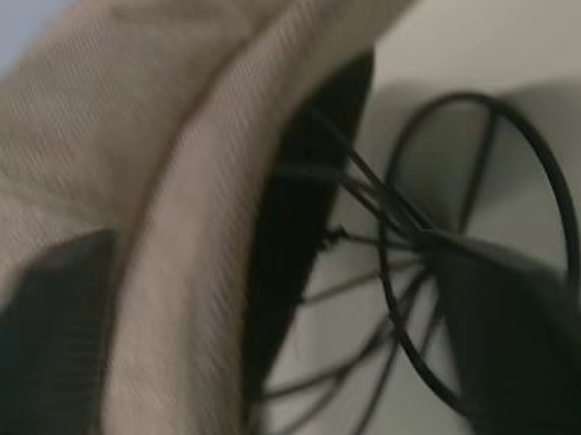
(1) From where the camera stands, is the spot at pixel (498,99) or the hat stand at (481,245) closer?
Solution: the hat stand at (481,245)
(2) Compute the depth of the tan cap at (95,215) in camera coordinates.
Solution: 118mm
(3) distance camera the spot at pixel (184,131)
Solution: 125mm
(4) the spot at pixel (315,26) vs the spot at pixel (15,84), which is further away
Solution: the spot at pixel (15,84)
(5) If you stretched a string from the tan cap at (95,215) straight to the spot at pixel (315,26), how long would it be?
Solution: 57mm
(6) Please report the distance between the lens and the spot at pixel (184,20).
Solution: 148mm
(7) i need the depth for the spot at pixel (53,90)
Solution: 128mm
